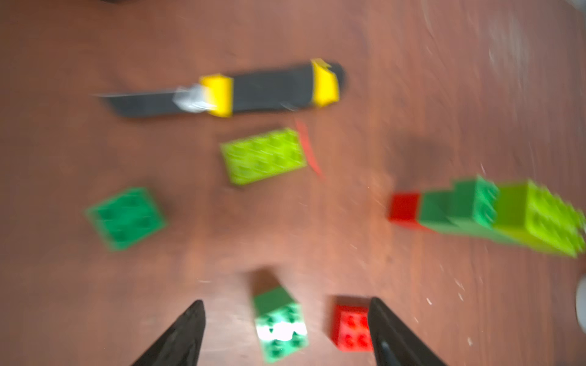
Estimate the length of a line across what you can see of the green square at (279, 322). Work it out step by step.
Physical span: about 3.5 cm
Edges: (256, 329), (302, 316)
Apparent span = sqrt((302 - 256)^2 + (329 - 316)^2) = 48 px
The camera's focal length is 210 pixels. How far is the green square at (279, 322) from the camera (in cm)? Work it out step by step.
Depth = focal length * physical span / apparent span = 210 * 3.5 / 48 = 15.3 cm
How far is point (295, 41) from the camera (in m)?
0.215
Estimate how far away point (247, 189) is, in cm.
18.9
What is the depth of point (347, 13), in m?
0.241
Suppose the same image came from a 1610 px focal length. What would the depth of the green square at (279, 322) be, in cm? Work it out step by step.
Depth = focal length * physical span / apparent span = 1610 * 3.5 / 48 = 117.4 cm
